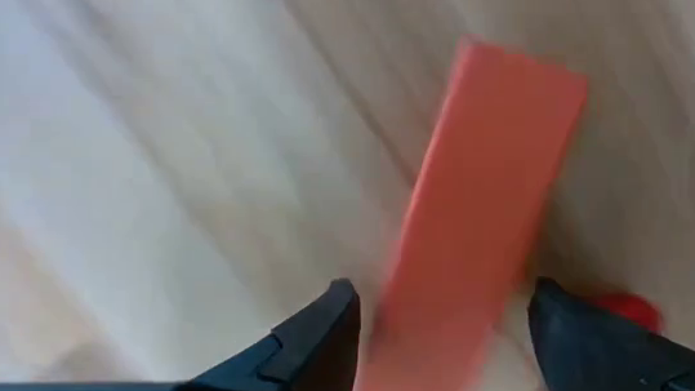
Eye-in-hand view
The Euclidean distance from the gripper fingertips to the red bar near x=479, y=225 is 2.4 centimeters.
